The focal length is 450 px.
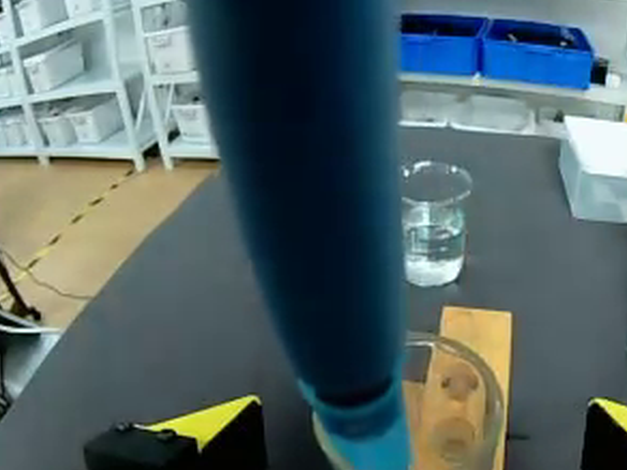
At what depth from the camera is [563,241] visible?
37.5 centimetres

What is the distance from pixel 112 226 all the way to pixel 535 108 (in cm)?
210.6

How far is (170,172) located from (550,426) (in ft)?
8.091

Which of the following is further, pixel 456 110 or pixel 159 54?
pixel 159 54

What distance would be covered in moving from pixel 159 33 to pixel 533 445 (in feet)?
7.463

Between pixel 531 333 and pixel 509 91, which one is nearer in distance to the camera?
pixel 531 333

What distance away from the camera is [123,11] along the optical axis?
2404 mm

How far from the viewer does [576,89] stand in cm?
138.8

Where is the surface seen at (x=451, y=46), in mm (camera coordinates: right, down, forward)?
(472, -694, 1490)

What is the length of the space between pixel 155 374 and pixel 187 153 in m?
2.224

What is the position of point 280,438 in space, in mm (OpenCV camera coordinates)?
(-26, 126, 266)

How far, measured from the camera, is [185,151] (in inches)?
94.70

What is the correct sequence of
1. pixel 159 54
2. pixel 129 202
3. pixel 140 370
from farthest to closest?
pixel 129 202, pixel 159 54, pixel 140 370

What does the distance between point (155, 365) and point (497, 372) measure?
0.258 m

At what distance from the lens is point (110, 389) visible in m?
0.317

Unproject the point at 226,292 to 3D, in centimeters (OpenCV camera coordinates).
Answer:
(-7.7, 4.9, 38.9)

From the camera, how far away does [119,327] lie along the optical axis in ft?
1.221

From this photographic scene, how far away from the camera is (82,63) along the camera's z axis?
9.260ft

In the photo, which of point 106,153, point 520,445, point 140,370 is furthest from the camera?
point 106,153

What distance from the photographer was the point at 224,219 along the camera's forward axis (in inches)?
19.22

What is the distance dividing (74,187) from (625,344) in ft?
9.583

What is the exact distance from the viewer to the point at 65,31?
9.369ft

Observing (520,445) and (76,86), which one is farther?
(76,86)
